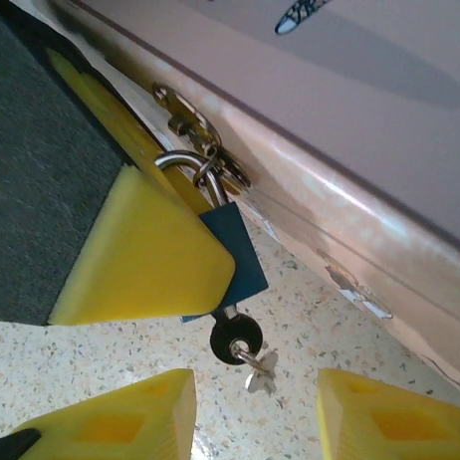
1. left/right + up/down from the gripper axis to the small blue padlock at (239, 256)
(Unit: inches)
0.2 left, 1.0 up
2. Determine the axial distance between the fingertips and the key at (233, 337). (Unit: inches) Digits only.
0.5
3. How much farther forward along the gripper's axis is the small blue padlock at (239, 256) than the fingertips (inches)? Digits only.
0.7
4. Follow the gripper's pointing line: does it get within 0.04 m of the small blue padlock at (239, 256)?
yes
